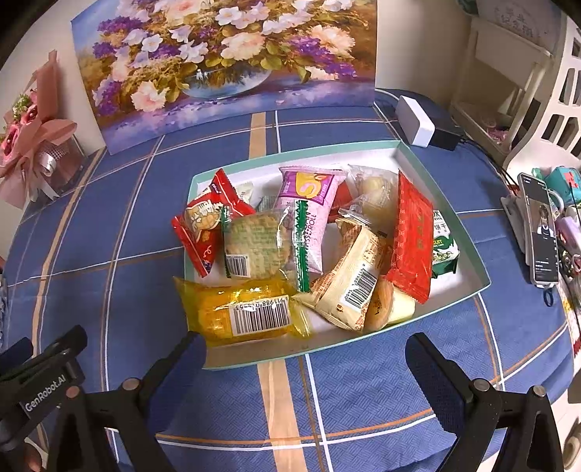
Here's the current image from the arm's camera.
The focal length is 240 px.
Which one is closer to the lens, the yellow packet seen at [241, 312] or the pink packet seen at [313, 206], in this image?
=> That would be the yellow packet.
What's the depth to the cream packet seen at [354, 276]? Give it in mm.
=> About 191 mm from the camera.
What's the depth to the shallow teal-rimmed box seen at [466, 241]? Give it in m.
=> Somewhere near 0.216 m.
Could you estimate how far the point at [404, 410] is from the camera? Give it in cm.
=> The point at [404, 410] sits about 15.4 cm away.
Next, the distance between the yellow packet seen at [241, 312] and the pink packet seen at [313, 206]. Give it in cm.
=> I get 10.4 cm.
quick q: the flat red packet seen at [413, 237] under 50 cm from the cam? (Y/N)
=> Y
